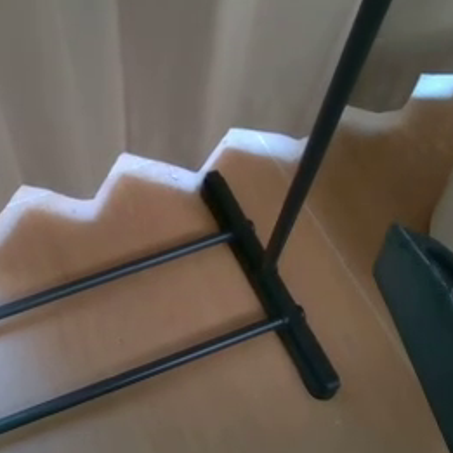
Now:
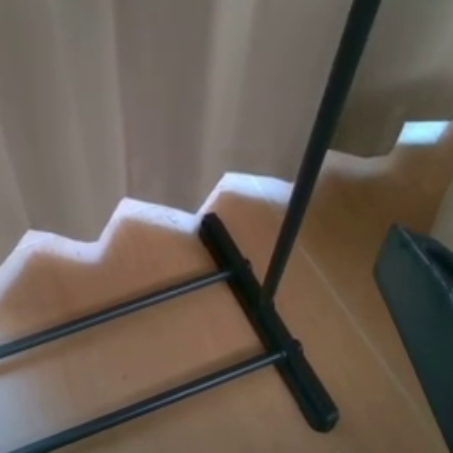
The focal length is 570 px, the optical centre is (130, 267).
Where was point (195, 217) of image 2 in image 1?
[197, 175]
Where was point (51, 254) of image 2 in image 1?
[45, 211]
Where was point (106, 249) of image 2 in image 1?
[103, 206]
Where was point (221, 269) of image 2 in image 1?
[222, 231]
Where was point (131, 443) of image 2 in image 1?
[128, 409]
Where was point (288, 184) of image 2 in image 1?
[296, 142]
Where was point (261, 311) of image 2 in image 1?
[263, 275]
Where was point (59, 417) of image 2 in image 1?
[55, 382]
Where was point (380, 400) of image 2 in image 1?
[383, 367]
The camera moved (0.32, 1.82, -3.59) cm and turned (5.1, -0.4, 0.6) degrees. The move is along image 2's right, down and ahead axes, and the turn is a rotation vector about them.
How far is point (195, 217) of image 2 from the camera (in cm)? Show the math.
Same point in image 1: (197, 175)
Lens distortion: small
Corrected for the turn = (197, 175) rotated by (-5.1, 0.4, -0.6) degrees = (200, 226)
Parallax in y = 226 − 217 = 9 px, too small to triangulate
Depth by eye ≈ 108.2 cm
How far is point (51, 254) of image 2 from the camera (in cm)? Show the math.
Same point in image 1: (45, 211)
Lens distortion: small
Corrected for the turn = (45, 211) rotated by (-5.1, 0.4, -0.6) degrees = (49, 263)
Parallax in y = 263 − 254 = 9 px, too small to triangulate
Depth by eye ≈ 103.8 cm
